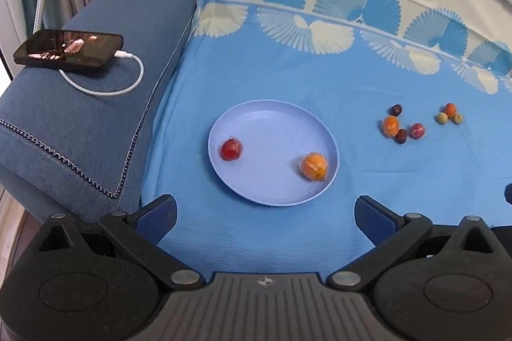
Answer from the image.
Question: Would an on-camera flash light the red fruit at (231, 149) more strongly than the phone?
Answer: no

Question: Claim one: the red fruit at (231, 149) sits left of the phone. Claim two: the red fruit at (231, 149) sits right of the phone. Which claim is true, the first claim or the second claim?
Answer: the second claim

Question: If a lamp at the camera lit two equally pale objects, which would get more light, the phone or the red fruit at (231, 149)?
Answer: the phone

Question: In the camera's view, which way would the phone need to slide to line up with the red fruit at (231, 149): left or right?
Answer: right

